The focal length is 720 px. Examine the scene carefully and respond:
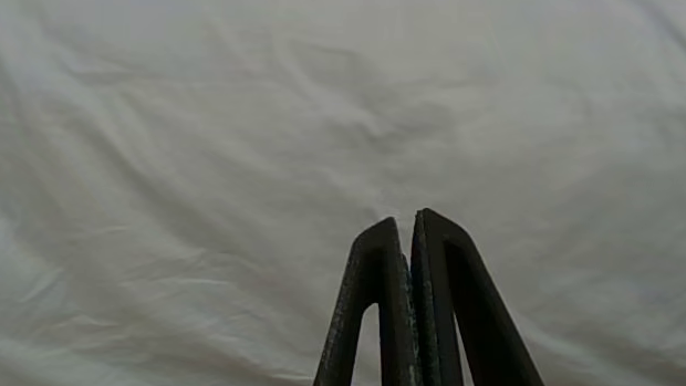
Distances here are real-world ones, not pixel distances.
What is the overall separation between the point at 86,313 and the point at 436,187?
0.347 meters

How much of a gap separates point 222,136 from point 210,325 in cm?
18.1

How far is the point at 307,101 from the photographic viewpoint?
0.608 meters

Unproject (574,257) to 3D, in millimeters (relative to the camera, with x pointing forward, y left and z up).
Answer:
(613, -199, -55)

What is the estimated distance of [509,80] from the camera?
23.58 inches

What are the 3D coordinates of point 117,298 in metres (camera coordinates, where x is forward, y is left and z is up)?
(0.661, 0.208, -0.098)

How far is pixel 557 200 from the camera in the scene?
600 mm

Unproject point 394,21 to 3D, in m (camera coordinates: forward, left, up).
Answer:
(0.614, -0.043, 0.140)

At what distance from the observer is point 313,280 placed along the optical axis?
2.113 ft

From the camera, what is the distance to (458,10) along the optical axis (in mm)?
616

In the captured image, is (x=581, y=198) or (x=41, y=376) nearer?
(x=581, y=198)

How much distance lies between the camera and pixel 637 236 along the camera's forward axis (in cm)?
60.5

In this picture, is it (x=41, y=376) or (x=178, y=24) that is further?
(x=41, y=376)

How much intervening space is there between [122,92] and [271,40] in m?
0.134

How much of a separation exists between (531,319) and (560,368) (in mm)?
64

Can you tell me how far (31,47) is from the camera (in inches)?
24.62

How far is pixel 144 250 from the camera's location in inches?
25.33

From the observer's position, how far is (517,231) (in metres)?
0.609

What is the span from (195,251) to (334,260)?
0.125m

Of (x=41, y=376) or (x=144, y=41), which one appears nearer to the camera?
(x=144, y=41)

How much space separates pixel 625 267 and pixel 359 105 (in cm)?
26.6
